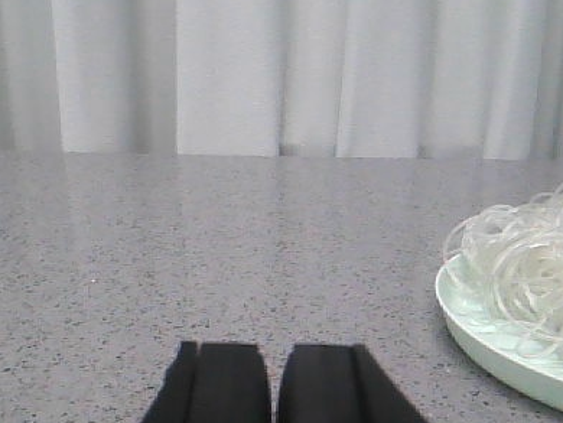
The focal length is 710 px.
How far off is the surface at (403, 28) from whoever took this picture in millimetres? 678mm
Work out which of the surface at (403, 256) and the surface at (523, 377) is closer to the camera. the surface at (523, 377)
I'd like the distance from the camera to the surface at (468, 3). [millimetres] 685mm
